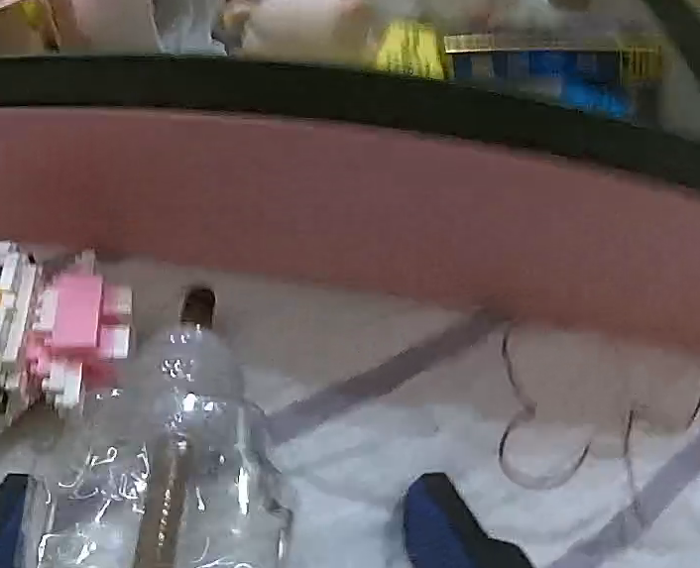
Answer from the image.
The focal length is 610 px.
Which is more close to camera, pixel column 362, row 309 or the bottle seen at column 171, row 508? The bottle seen at column 171, row 508.
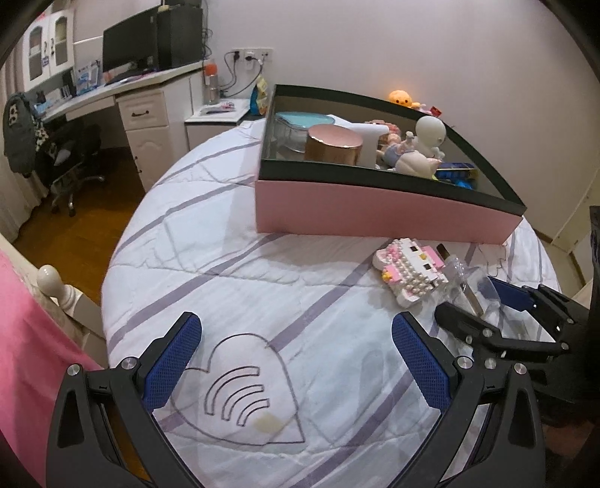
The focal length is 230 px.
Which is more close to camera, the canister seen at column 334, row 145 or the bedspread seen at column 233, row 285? The bedspread.
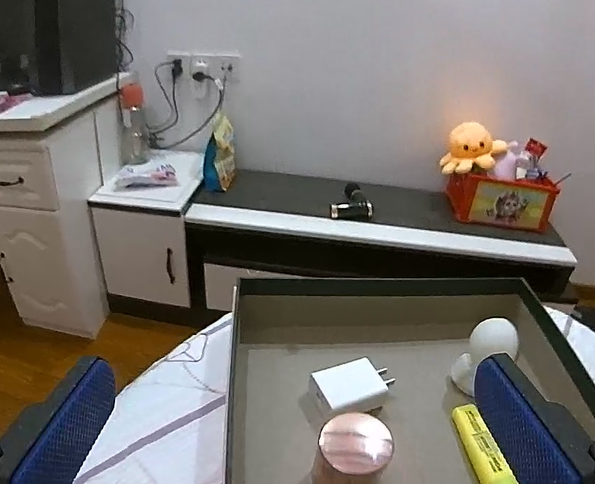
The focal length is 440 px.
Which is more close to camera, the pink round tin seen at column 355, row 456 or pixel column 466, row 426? The pink round tin seen at column 355, row 456.
